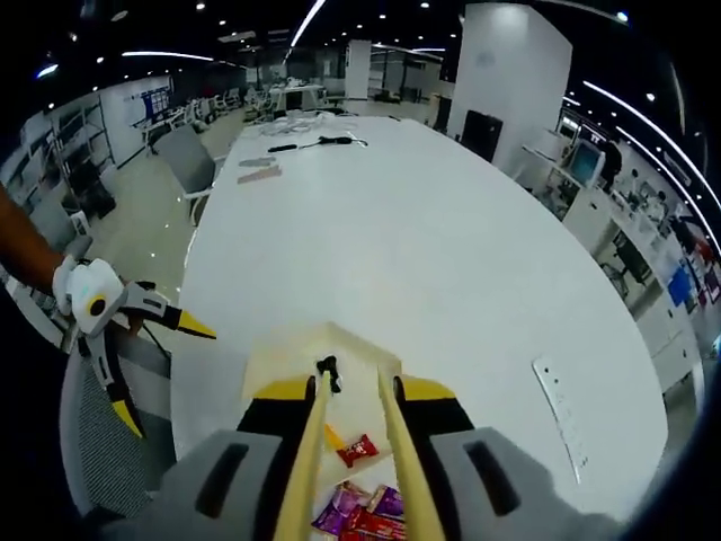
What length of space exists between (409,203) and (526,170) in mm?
2592

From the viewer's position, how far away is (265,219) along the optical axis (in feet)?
1.69

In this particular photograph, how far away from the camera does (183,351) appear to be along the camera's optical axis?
28.9cm

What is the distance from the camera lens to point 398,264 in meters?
0.44

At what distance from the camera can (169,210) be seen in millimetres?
2051

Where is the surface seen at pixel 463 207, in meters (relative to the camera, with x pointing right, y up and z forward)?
(0.302, 0.183, 0.608)

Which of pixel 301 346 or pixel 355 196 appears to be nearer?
pixel 301 346

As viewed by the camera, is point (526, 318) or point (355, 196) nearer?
point (526, 318)

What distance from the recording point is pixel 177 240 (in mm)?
1736

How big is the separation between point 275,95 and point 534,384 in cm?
577.1

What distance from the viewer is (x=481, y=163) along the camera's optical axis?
0.92m

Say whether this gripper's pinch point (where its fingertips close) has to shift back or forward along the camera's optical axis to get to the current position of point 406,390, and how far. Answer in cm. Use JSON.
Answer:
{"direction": "back", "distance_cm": 4.0}

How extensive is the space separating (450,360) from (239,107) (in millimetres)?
7100

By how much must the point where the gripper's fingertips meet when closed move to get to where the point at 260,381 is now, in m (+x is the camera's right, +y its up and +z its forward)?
(-0.136, -0.086, 0.139)

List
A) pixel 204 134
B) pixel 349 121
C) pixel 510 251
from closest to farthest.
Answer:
1. pixel 510 251
2. pixel 349 121
3. pixel 204 134

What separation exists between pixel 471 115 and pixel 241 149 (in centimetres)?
231.7

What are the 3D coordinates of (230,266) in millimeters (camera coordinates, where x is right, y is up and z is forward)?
(-245, 11, 414)

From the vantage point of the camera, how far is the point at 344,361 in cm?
30.5

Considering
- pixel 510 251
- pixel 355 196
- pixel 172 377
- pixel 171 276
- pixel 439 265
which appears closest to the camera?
pixel 172 377

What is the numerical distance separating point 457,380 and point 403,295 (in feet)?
0.55

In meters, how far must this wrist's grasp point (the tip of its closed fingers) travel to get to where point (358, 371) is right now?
0.18

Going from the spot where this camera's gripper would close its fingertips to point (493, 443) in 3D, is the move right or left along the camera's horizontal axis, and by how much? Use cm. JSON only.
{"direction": "right", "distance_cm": 2.9}

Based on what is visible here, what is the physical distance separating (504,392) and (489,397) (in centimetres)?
3.0

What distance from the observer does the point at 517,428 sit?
0.771 ft

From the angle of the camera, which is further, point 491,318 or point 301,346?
point 491,318

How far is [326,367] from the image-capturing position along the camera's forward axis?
0.29 metres

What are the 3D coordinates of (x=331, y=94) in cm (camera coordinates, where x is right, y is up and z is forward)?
(-64.2, 453.1, 476.4)
